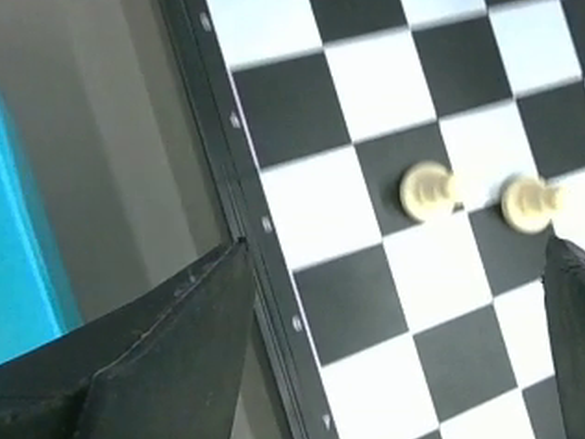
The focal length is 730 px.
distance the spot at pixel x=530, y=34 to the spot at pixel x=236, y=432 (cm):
18.9
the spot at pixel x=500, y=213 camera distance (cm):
27.2
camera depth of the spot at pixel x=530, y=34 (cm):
27.9
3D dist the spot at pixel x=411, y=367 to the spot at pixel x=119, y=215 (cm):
11.6
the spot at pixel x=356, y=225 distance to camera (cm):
25.9
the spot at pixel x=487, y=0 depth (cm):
27.5
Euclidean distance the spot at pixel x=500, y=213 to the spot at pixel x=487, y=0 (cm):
8.5
